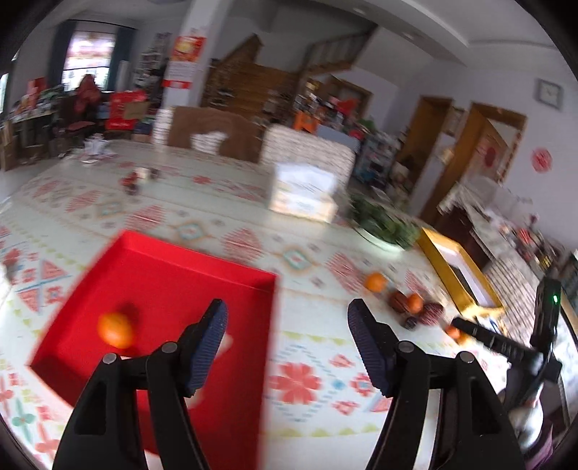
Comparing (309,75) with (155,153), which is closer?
(155,153)

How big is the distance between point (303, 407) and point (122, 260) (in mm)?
293

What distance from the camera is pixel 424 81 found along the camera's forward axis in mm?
2720

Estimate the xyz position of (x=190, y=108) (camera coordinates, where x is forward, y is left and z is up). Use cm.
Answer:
(75.2, 41.7, 57.4)

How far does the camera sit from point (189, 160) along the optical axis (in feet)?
1.932

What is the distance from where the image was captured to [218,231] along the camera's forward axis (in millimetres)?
370

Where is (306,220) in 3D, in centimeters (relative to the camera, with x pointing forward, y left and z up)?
(49.3, -4.1, 5.2)

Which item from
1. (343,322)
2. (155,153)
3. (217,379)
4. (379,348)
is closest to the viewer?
(379,348)

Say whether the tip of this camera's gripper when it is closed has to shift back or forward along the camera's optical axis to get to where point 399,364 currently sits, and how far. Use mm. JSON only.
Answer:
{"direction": "back", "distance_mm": 64}

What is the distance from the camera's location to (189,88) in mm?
1843

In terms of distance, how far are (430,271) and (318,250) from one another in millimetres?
328

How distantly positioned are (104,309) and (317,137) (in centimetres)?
96.4

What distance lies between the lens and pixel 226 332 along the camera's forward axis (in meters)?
0.228

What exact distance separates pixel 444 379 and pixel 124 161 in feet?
2.447

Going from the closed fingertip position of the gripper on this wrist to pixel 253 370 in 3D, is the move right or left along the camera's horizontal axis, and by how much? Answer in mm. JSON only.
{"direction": "left", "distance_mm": 36}

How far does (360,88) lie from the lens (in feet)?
12.226

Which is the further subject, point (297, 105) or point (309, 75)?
point (309, 75)

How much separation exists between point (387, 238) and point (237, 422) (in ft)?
1.567

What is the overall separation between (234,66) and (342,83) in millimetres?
2228

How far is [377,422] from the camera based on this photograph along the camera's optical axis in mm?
177

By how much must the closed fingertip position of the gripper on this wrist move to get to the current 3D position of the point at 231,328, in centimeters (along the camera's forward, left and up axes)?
(10.3, 6.5, -6.2)

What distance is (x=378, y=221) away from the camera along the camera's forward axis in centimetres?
50.3

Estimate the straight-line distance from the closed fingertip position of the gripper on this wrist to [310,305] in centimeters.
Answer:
18.2

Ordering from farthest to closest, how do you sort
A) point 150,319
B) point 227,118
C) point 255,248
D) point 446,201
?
point 446,201, point 227,118, point 255,248, point 150,319

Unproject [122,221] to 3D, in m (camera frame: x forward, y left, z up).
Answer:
(0.308, 0.289, 0.039)

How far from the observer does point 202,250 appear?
32.2 cm

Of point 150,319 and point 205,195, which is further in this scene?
point 205,195
